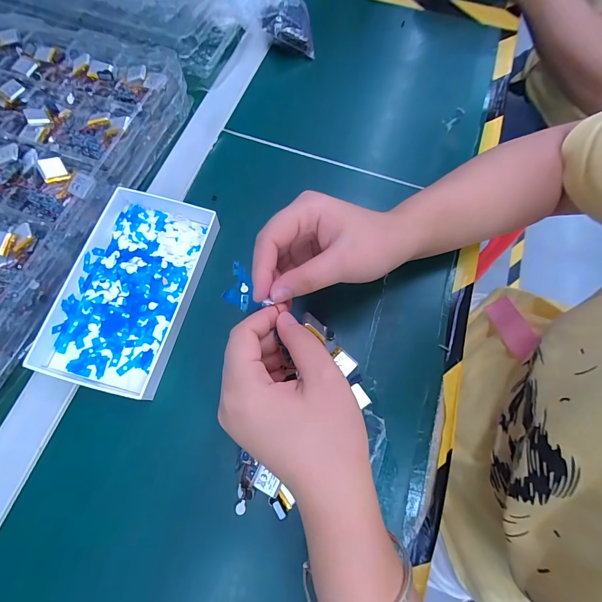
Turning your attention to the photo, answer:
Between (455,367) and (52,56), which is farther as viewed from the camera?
(52,56)

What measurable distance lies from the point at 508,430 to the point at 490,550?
0.150m

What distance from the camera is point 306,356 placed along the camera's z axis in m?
0.187

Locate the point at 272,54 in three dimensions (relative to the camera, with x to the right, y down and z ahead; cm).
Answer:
(-3.7, -30.9, 39.9)

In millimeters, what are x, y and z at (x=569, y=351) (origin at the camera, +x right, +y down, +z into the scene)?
(203, 38, 255)

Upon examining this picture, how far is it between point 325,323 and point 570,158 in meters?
0.240

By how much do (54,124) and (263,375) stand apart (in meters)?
0.347

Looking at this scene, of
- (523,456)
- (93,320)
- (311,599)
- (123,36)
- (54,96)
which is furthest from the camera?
(123,36)

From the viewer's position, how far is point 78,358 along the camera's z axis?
272mm

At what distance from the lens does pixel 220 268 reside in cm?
37.2

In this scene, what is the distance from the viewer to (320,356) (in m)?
0.188

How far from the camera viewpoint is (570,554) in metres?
0.220

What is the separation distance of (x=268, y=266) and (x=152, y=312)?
0.465 feet

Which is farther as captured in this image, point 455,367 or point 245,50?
point 245,50

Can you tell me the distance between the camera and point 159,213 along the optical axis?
315 mm

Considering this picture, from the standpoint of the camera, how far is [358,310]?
0.985ft

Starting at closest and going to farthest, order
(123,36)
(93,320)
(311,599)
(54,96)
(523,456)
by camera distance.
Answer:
(311,599) < (523,456) < (93,320) < (54,96) < (123,36)

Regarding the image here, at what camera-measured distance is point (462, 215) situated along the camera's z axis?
262mm

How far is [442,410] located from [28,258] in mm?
368

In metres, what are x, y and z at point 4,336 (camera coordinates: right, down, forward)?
(-0.241, 0.028, 0.256)

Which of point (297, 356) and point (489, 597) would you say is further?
point (489, 597)

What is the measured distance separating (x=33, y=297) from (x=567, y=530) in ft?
1.421

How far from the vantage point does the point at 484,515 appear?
341mm
